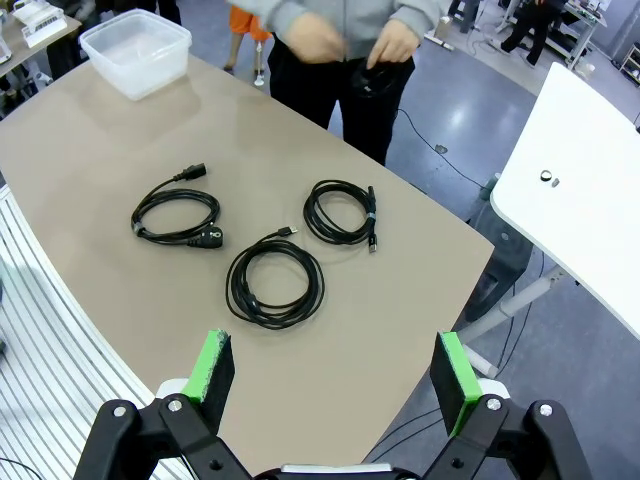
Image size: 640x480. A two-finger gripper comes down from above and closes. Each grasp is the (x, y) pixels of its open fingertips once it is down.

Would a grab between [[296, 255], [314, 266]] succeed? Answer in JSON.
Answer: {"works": false, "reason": "too_narrow"}

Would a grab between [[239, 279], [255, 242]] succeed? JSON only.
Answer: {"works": false, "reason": "finger_hits_object"}

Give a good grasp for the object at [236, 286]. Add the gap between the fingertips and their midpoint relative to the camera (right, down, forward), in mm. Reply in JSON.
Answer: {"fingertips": [[213, 307], [267, 291]], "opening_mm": 87, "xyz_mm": [-124, 80, 548]}

